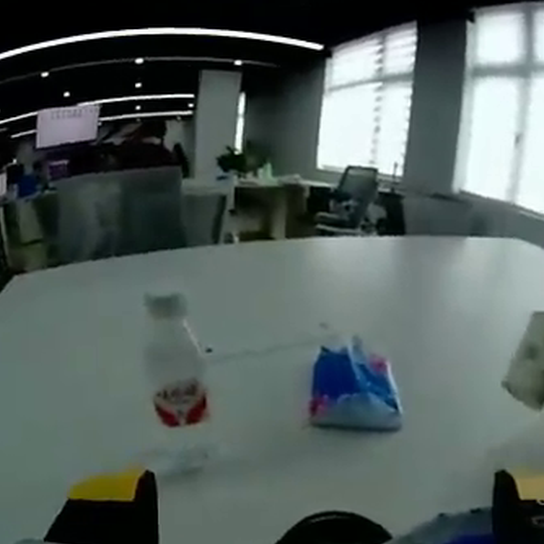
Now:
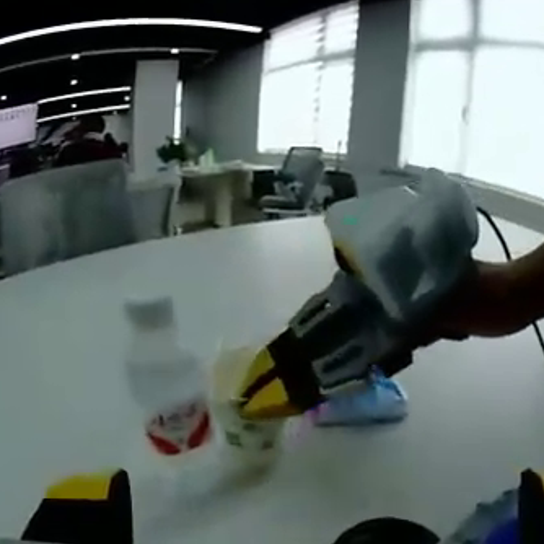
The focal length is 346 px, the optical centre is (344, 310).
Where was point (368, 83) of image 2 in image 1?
[425, 106]
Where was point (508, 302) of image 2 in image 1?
moved
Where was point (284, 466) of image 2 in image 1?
[275, 456]
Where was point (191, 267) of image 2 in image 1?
[232, 274]
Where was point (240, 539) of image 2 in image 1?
[220, 511]
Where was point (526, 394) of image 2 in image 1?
[526, 422]
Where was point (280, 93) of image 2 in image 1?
[341, 112]
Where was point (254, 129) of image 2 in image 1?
[314, 146]
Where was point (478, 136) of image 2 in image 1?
[530, 164]
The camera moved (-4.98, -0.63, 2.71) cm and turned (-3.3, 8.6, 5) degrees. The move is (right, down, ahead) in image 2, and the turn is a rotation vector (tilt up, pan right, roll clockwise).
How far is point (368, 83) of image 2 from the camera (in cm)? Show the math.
In image 1: (425, 106)
Lens distortion: too large to triangulate
Depth by eye ≈ 275.4 cm
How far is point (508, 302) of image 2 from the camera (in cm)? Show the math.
In image 1: it moved, so can't triangulate
Depth by eye ≈ 22.3 cm
